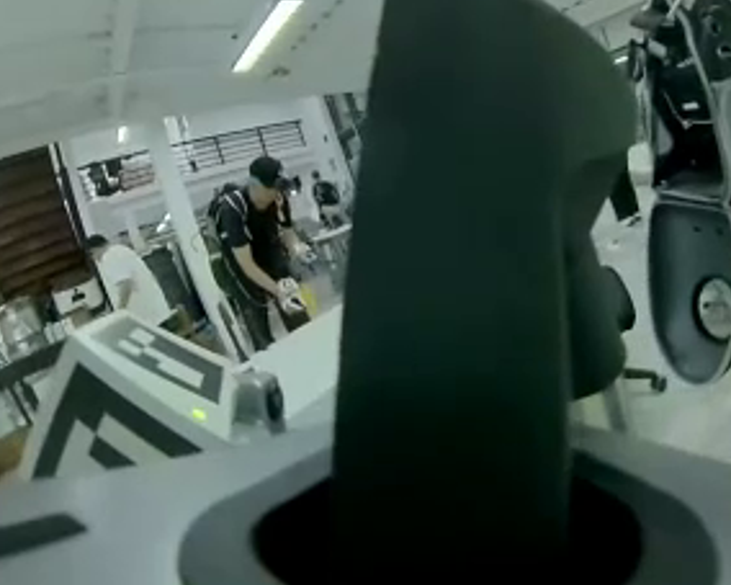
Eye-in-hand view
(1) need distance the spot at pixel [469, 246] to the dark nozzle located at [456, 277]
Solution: 0.5 centimeters
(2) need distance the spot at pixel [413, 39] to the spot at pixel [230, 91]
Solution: 474.6 centimeters
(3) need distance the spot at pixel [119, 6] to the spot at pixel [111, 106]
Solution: 158.1 centimeters
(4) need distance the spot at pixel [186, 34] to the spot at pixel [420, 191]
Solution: 381.7 centimeters
